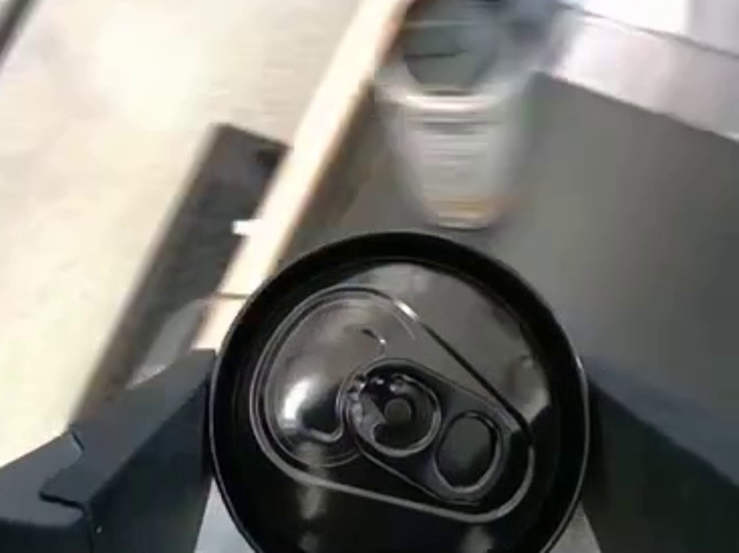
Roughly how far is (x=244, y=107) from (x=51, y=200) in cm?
50.1

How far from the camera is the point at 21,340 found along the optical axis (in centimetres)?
138.8

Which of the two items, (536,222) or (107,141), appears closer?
(536,222)

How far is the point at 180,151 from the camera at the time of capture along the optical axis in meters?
1.424

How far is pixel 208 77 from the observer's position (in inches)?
57.41

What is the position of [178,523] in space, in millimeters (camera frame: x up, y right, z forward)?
(-31, -24, 81)

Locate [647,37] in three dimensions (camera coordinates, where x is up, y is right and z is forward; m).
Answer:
(0.147, 0.170, 0.408)

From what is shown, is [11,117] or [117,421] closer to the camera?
[117,421]

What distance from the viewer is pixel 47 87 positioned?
154.2cm

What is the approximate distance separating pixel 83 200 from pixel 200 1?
54.5 cm

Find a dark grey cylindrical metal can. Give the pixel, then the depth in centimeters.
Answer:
(395, 423), 9.4 centimeters

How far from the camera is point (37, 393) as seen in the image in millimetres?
1349

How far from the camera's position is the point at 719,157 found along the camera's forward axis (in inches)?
15.12

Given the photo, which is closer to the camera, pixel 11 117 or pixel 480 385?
pixel 480 385

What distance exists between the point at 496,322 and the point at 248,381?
0.038 m

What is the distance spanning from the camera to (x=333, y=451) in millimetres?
93

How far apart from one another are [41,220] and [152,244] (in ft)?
0.986

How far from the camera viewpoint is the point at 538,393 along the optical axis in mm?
97
